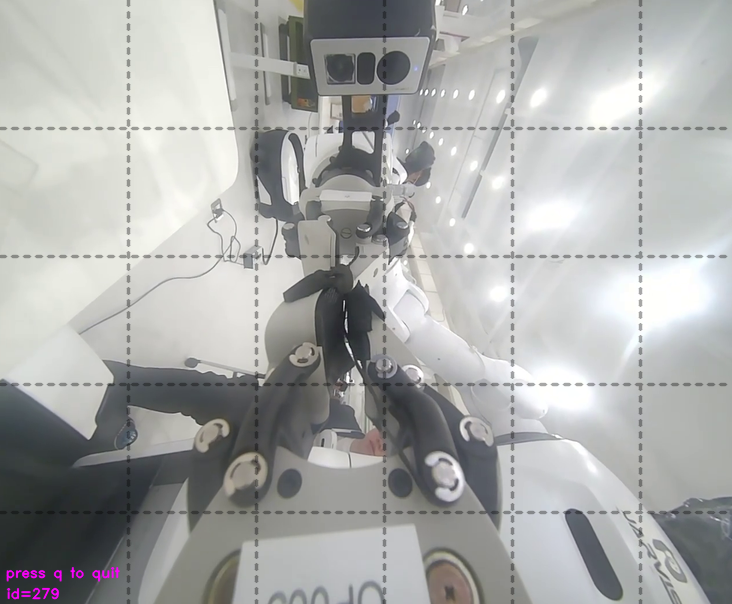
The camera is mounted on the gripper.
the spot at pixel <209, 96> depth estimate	0.3 m
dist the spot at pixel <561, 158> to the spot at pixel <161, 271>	5.3 m
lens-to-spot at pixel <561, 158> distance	4.1 m
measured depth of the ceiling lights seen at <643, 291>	3.4 m
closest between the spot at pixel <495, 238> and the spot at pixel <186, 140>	The spot at pixel <186, 140>
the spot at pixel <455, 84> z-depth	5.5 m
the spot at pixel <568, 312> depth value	4.1 m
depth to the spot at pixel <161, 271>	1.2 m
